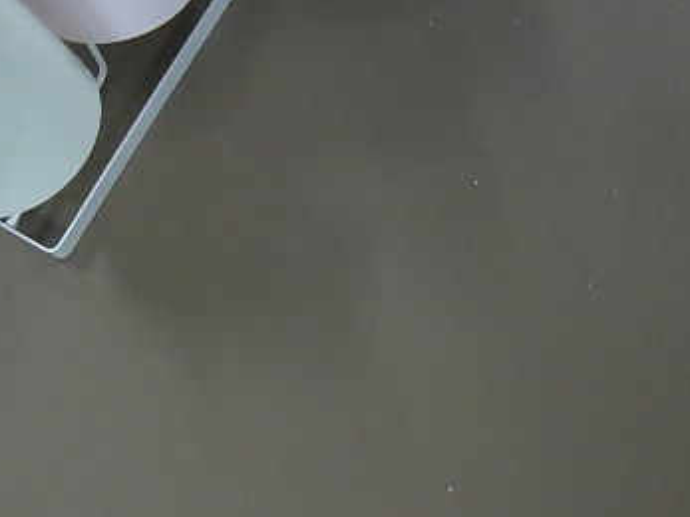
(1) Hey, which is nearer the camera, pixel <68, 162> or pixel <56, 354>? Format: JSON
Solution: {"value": "pixel <68, 162>"}
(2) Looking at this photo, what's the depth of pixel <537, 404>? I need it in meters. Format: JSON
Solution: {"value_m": 0.392}
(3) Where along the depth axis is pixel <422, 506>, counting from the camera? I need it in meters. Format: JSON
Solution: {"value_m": 0.386}
